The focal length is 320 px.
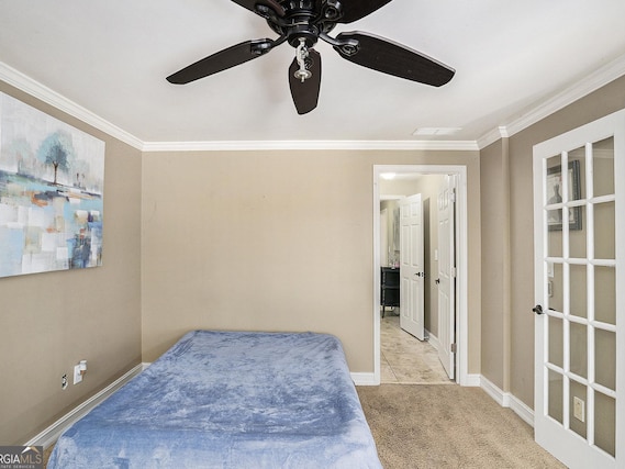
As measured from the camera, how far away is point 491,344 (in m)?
2.97

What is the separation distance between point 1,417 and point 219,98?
2.35 meters

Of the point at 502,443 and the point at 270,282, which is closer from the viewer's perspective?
the point at 502,443

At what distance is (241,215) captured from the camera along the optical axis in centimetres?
337

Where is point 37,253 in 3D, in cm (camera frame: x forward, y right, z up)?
(216, -176, -12)

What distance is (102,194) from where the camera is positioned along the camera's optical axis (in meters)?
2.79

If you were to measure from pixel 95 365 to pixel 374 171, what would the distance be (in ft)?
9.87

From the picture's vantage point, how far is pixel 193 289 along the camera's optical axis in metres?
3.38

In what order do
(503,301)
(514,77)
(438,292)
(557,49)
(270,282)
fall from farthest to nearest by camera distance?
1. (438,292)
2. (270,282)
3. (503,301)
4. (514,77)
5. (557,49)

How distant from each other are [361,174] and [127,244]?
2391mm

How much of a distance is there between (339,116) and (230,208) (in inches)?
58.3

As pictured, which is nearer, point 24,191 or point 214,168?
point 24,191

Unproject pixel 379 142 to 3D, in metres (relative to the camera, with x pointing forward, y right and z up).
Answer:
(3.24, 0.68, 0.93)

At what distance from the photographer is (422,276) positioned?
14.8ft

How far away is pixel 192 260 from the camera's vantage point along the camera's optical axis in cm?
338

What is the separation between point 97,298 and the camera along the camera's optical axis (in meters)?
2.76

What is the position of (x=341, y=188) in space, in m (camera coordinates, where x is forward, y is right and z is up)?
(3.30, 0.30, 0.47)

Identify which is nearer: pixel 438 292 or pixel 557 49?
pixel 557 49

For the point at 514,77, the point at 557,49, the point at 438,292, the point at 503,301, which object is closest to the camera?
the point at 557,49

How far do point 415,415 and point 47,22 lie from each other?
11.1 feet

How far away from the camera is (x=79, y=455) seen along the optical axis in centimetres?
148

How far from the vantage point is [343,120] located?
8.81 feet

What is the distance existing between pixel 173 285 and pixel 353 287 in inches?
72.9
